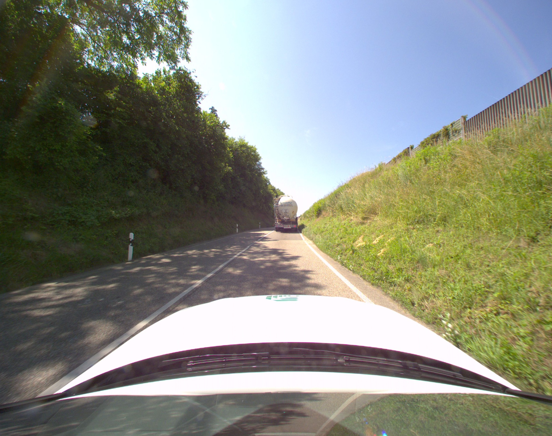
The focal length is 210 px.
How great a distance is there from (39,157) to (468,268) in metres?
13.1

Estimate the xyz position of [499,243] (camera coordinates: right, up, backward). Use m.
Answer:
(4.07, -0.49, -3.82)

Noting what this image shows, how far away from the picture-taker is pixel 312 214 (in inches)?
906

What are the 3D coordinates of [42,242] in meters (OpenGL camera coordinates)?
(-7.08, -0.76, -6.15)

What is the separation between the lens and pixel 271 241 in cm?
1288

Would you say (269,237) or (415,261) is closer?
(415,261)

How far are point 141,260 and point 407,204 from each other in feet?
31.8

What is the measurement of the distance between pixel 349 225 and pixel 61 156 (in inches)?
469

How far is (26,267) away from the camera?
17.5 ft

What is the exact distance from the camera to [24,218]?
6.19 metres

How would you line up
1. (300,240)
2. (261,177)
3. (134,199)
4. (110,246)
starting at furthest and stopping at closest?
(261,177) > (300,240) > (134,199) > (110,246)

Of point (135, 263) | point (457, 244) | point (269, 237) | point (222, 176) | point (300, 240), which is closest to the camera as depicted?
point (457, 244)

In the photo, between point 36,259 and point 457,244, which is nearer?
point 457,244

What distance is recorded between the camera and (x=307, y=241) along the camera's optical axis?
507 inches

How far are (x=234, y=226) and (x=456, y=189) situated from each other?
21.1 m

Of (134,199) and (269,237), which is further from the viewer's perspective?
(269,237)

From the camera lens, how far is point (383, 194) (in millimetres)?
9383

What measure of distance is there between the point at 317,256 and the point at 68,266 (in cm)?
794

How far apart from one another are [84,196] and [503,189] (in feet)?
45.3

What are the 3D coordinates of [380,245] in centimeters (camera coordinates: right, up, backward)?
(315, -88, -650)

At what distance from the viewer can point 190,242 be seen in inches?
519

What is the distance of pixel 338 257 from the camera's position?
6684 mm

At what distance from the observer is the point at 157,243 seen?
1025cm
